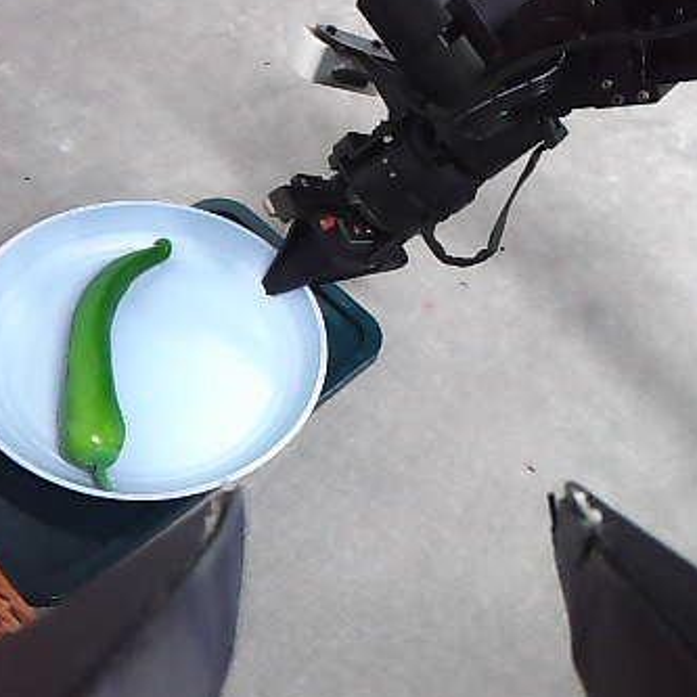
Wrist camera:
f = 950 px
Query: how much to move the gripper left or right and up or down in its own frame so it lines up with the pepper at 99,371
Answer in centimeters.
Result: left 17 and down 14
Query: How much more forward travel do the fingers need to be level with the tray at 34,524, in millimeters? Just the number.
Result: 310
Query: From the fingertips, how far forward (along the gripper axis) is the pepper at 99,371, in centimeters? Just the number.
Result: 38
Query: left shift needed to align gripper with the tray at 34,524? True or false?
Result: True
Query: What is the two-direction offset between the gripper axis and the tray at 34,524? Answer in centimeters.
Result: left 19 and down 19
